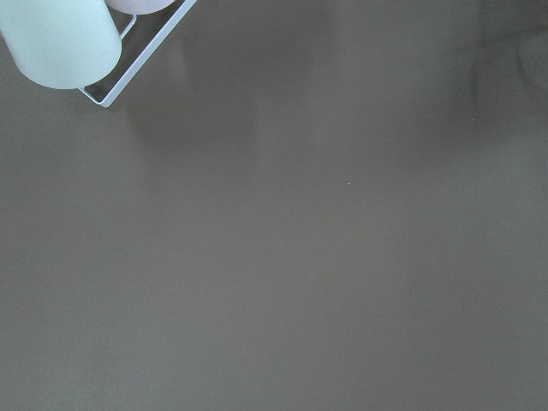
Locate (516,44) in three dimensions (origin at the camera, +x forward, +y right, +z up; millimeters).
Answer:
(364, 223, 150)

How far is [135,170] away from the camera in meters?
0.370

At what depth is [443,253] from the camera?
36.7 centimetres

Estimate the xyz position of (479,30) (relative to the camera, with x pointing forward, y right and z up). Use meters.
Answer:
(0.364, 0.189, 0.163)

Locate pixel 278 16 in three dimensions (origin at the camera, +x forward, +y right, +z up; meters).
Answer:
(0.367, 0.004, 0.176)

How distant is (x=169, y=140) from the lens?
37.0cm

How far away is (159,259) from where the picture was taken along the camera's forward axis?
0.371 m

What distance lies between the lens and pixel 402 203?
367 millimetres

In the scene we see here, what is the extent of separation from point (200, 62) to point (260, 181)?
0.406 ft

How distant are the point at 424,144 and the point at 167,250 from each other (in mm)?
257

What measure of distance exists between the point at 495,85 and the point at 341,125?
0.480 ft

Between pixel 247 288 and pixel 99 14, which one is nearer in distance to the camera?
pixel 99 14

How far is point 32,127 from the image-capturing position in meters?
0.371

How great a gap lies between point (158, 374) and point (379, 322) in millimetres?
211

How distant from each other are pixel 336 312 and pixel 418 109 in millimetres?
202

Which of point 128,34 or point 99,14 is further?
point 128,34

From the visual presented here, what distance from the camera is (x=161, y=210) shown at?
0.370m

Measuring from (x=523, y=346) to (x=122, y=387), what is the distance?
375mm

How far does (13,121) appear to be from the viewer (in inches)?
14.62

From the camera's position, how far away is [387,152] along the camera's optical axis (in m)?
0.366
